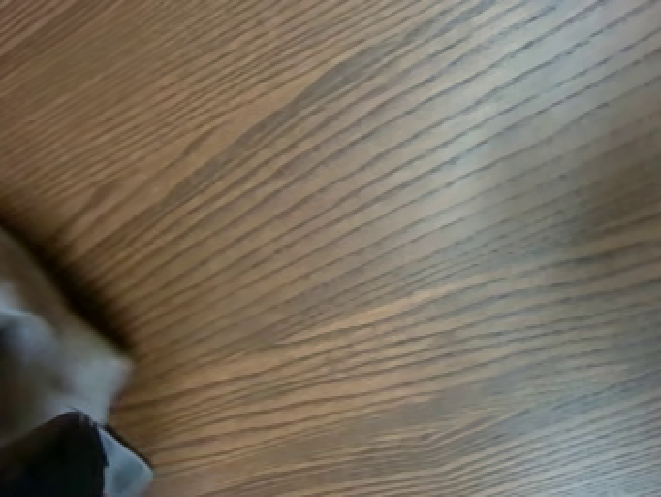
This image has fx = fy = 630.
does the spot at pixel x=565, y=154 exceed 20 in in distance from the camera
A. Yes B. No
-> B
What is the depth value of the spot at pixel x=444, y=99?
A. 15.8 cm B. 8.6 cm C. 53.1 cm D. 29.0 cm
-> D
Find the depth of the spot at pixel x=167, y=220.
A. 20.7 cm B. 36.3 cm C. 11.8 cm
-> B
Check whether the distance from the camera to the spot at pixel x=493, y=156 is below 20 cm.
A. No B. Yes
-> A
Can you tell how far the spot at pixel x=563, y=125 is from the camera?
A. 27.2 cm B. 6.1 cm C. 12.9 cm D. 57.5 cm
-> A
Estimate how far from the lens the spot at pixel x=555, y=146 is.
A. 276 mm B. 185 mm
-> A
